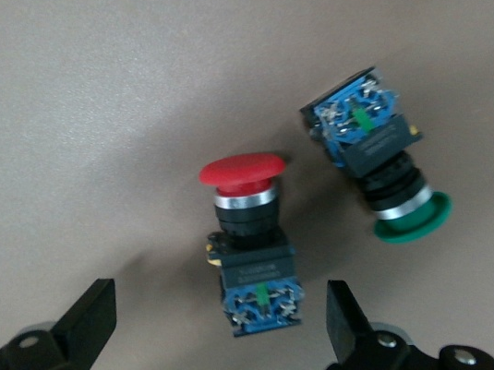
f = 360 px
Tell me how to nudge the arm so it's aiming right at the red-capped button at (249, 244). (Unit: centimetres) A rough figure will do. Count right and up as positive.
Answer:
[1, 2]
In this picture, the green-capped button at (379, 162) is left of the gripper or right?
Answer:
right
Given the wrist camera frame, should the end effector be moved up or down to point directly at the green-capped button at (379, 162)?
Answer:
up
